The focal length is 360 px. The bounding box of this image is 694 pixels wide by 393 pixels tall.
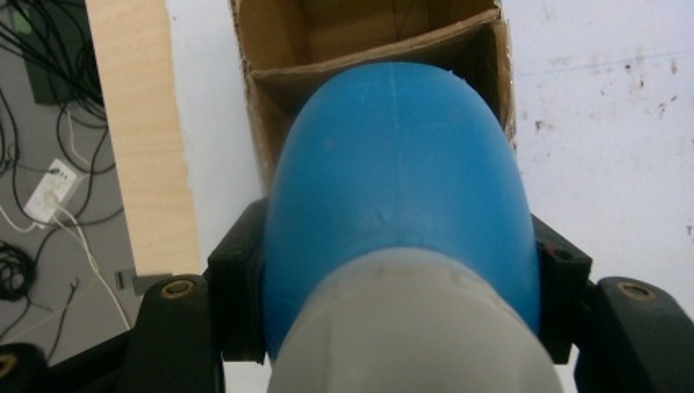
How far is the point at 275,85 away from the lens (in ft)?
0.487

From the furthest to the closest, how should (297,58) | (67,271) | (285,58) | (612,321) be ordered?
1. (67,271)
2. (297,58)
3. (285,58)
4. (612,321)

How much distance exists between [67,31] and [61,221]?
1.863 ft

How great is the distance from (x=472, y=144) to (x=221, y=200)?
0.288 meters

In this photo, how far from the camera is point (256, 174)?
319mm

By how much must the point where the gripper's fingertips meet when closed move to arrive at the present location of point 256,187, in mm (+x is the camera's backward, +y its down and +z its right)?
(-207, -16, -92)

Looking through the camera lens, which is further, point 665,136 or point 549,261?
point 665,136

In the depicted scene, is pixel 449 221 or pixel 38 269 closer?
pixel 449 221

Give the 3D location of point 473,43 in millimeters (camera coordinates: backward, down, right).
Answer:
(-140, -61, 50)

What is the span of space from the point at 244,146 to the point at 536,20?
0.260 metres

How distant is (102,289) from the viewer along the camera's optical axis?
1131 millimetres

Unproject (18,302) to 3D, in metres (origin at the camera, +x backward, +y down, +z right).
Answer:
(-1.179, 0.351, -1.096)

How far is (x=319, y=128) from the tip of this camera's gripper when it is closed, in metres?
0.042

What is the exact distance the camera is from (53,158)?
1.085 metres

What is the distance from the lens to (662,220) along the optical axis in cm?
28.0

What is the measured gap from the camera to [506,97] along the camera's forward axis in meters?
0.130

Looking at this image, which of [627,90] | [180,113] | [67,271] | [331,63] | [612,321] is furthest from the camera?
[67,271]

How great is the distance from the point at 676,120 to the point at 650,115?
1.9 centimetres

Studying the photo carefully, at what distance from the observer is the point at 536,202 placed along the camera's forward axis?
291 mm

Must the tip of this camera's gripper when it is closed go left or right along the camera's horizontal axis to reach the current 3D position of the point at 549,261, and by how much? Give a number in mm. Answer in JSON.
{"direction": "right", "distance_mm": 35}

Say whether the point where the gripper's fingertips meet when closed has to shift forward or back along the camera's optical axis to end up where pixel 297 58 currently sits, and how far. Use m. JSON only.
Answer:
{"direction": "forward", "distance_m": 0.115}

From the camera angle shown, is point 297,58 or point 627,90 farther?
point 627,90

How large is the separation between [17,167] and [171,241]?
3.761ft

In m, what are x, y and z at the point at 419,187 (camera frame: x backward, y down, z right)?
(-0.072, -0.002, 0.015)

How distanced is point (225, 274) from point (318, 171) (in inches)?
1.14

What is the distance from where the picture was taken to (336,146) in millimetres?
79

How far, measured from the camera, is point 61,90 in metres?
1.027
